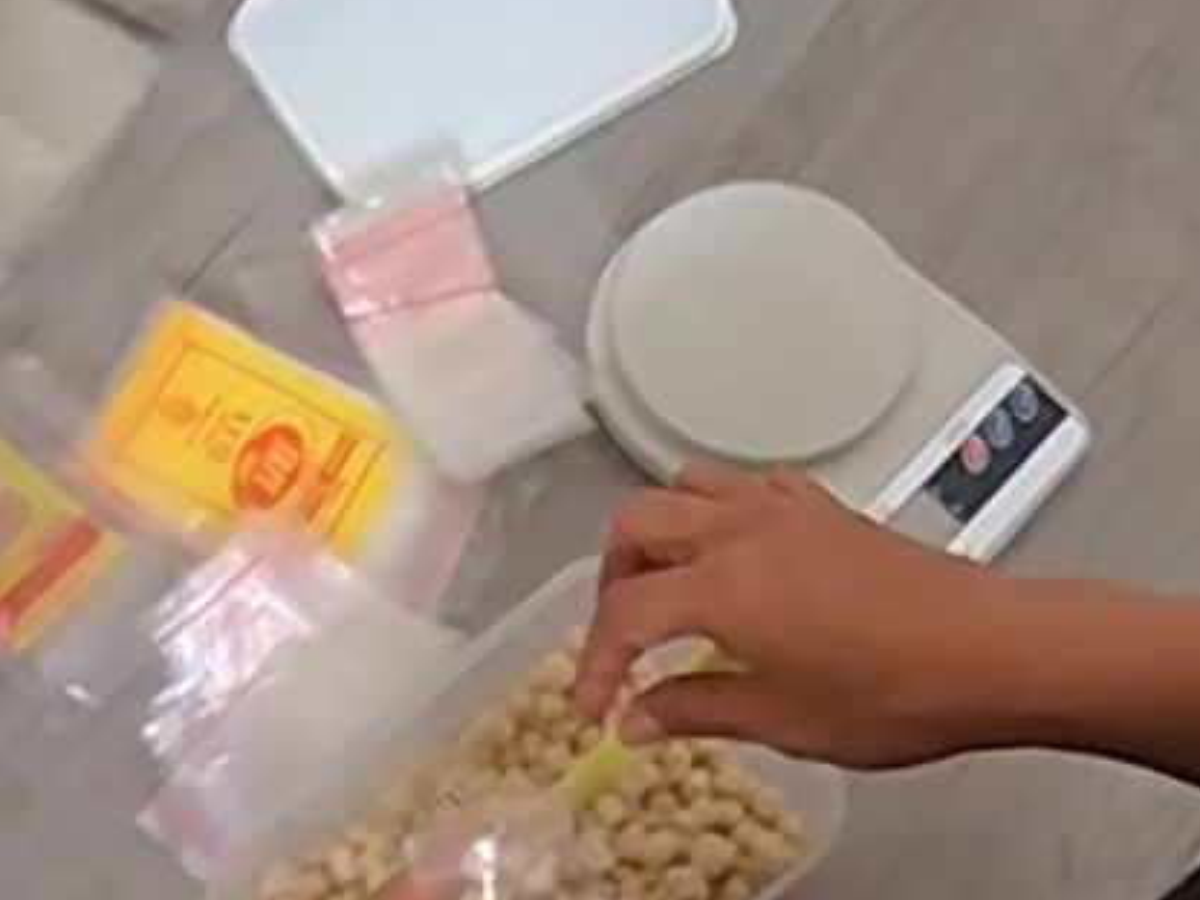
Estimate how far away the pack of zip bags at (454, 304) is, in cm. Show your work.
Endpoints: (362, 188), (528, 461)
Actual size ≈ 12.2 cm
Size in pixels = √((528 − 362)² + (461 − 188)²) = 320 px
Focal length ≈ 1840 px
Distance = focal length × actual size / size in pixels = 1840 × 12.2 / 320 = 70.2 cm
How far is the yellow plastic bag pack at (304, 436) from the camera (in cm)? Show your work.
Endpoints: (113, 381), (458, 562)
Actual size ≈ 14.6 cm
Size in pixels = √((458 − 113)² + (562 − 381)²) = 390 px
Distance = focal length × actual size / size in pixels = 1840 × 14.6 / 390 = 68.9 cm
